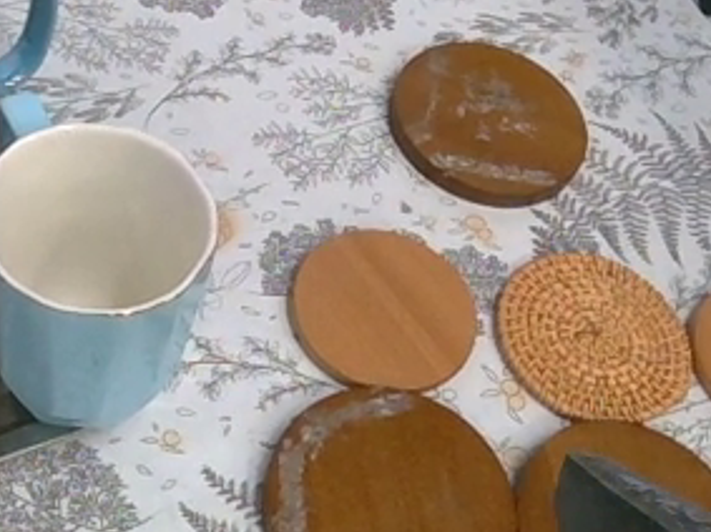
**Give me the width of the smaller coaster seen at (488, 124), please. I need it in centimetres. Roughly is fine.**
11 centimetres, roughly.

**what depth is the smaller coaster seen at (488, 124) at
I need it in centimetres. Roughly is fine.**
It's 58 centimetres away.

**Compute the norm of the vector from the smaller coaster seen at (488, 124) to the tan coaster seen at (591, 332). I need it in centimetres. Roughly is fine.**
About 13 centimetres.

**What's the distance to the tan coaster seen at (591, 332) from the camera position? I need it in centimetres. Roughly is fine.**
I'd say 53 centimetres.

